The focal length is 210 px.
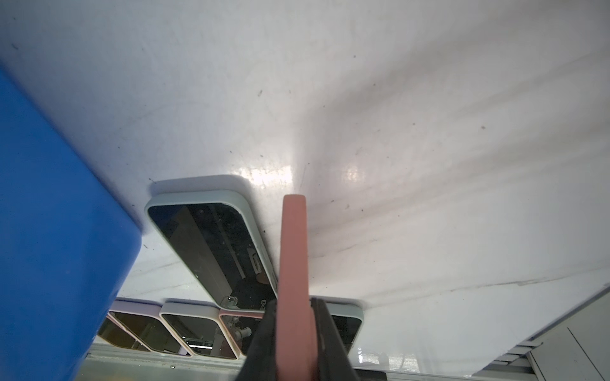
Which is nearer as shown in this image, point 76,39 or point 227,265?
point 76,39

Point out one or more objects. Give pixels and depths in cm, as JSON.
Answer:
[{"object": "pink-cased phone", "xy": [292, 264], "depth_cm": 8.0}]

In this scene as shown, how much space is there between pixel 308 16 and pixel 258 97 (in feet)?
0.119

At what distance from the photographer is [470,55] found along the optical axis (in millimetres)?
84

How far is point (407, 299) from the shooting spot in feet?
0.666

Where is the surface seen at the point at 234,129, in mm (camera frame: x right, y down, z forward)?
(-33, -30, 112)

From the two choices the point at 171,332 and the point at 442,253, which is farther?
the point at 171,332

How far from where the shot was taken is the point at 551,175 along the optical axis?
0.112 m

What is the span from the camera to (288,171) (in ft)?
0.412

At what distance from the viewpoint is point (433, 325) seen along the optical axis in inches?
9.07

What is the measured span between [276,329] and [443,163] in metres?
0.110

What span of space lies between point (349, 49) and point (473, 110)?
63mm

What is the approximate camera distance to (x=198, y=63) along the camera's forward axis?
9.4 centimetres

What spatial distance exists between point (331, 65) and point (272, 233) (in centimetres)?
11.4

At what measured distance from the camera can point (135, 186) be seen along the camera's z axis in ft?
0.477

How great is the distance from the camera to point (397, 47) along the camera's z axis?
85mm

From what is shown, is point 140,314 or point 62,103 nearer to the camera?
point 62,103

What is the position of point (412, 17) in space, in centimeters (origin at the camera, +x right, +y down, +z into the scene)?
(4.2, -6.0, 7.9)
